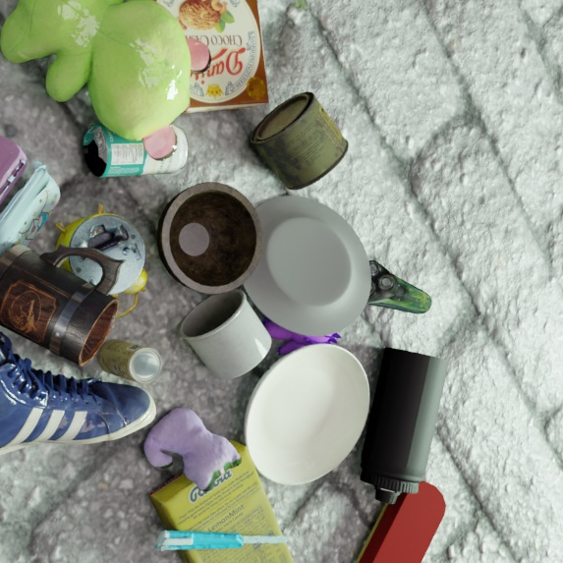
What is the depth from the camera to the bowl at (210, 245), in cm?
100.0
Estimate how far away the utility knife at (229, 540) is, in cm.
102.2
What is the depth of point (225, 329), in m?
0.990
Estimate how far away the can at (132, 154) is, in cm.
94.6
